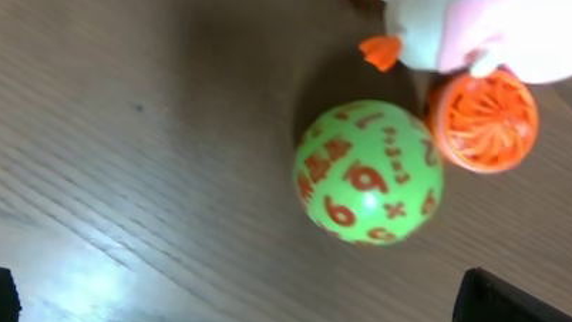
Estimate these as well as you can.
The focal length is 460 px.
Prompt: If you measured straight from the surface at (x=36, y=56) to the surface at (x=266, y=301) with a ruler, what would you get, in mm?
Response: They're about 178 millimetres apart.

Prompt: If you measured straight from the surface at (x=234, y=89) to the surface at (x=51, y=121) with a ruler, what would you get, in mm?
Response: They're about 97 millimetres apart.

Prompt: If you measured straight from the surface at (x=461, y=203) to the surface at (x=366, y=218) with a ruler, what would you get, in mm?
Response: They're about 98 millimetres apart.

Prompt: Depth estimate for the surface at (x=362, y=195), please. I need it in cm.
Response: I'd say 19 centimetres.

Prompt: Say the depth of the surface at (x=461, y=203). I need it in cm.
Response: It's roughly 27 centimetres from the lens.

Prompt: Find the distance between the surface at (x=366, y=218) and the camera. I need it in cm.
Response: The depth is 20 centimetres.

